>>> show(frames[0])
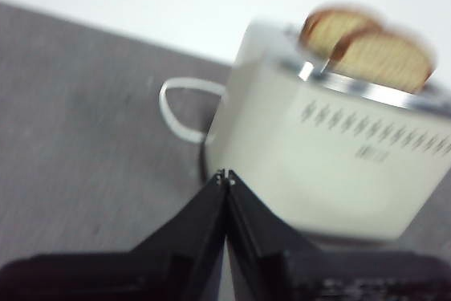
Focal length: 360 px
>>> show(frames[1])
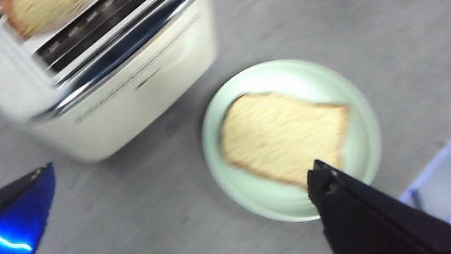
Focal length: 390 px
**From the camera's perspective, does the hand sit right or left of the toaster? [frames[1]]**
right

